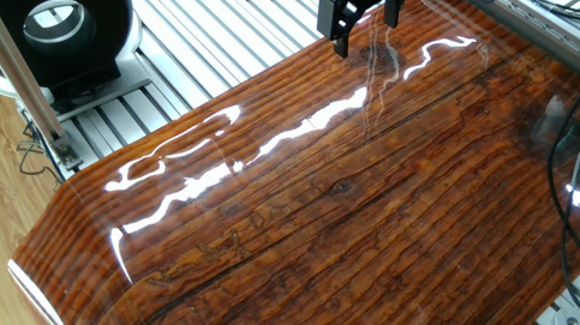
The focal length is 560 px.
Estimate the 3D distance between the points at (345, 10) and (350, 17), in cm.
1.2
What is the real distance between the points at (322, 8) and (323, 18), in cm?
1.7
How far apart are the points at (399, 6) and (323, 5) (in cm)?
12.6
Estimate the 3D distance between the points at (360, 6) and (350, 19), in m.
0.021
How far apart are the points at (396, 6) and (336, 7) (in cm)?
11.9
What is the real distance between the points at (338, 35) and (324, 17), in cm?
2.9
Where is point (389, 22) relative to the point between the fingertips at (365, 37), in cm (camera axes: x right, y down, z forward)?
3.3, -2.4, 1.4
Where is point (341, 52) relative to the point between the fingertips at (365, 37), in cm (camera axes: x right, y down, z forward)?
-3.2, 2.4, -3.0
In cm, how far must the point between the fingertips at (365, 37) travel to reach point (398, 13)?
5.3
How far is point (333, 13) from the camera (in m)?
0.647
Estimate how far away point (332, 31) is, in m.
0.666
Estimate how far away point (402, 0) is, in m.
0.726
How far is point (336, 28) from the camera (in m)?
0.668
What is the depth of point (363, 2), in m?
0.664
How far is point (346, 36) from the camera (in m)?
0.694
